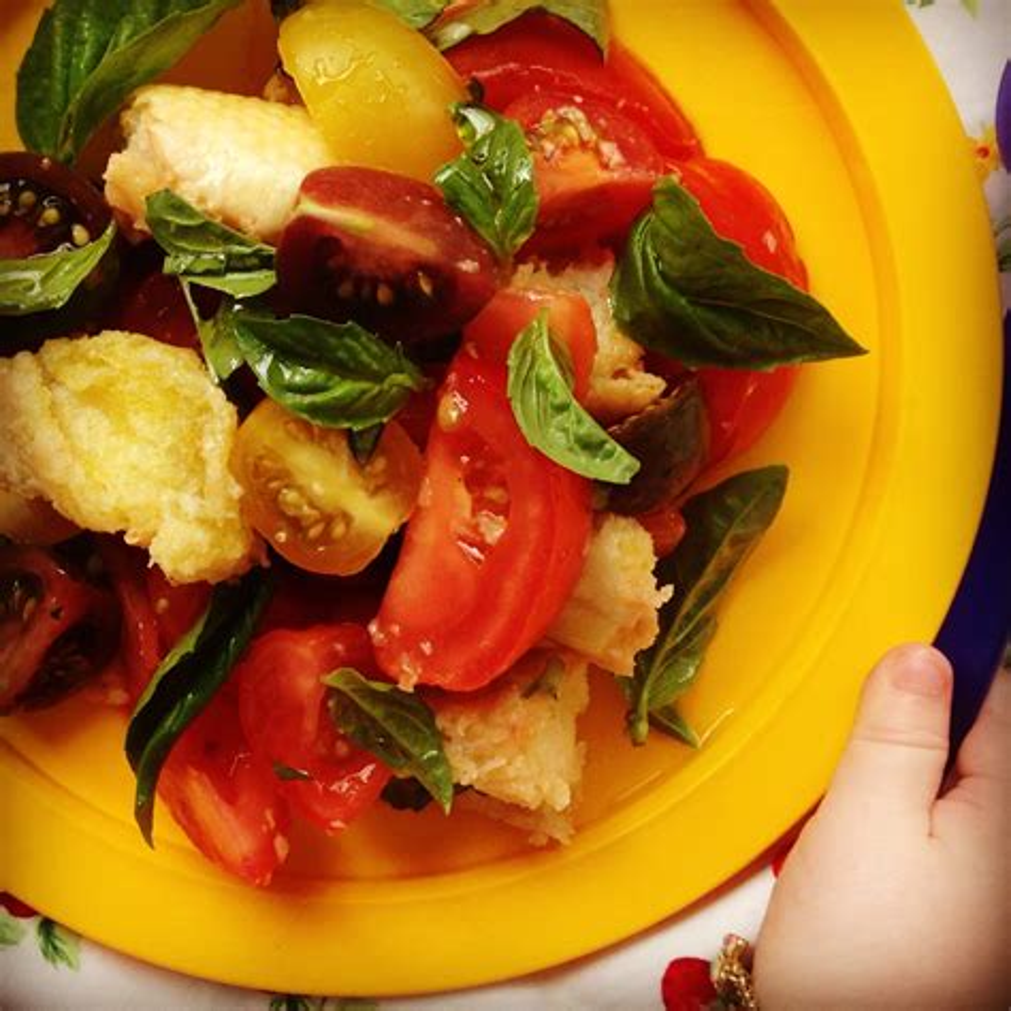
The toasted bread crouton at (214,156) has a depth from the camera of 347 mm.
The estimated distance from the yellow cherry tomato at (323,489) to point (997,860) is 146 mm.
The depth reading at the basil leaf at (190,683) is 357 mm.
